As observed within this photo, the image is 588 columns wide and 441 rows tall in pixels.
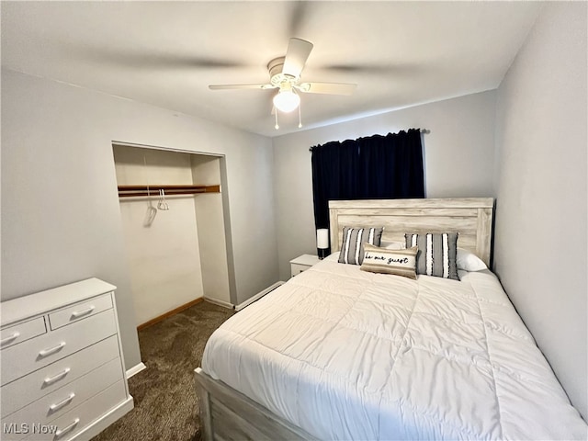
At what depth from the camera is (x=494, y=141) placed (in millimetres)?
2246

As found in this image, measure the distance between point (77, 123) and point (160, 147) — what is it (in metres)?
0.61

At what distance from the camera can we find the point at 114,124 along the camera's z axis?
6.37 feet

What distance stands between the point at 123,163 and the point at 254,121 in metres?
1.54

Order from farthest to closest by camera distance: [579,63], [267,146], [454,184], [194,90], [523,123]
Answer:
[267,146] → [454,184] → [194,90] → [523,123] → [579,63]

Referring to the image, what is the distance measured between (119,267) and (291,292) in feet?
4.86

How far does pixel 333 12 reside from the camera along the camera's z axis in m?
1.15

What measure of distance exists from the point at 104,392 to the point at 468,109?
12.7 ft

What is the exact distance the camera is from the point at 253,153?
3.30 metres

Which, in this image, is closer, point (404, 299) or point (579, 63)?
point (579, 63)

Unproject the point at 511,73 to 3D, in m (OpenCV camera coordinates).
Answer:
(1.60, -1.09, 1.74)

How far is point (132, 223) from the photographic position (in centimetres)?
271

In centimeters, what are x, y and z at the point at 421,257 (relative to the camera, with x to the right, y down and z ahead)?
(117, 34, 216)

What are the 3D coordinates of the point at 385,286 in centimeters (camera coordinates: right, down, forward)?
(74, 53, 190)

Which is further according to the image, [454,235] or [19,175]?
[454,235]

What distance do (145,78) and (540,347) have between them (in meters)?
2.89

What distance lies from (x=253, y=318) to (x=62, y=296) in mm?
1242

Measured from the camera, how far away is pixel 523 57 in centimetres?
148

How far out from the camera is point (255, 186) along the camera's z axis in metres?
3.38

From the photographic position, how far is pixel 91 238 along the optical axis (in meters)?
1.83

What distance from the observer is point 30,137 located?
1.55m

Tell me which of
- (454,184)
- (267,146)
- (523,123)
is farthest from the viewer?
(267,146)

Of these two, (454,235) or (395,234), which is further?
(395,234)
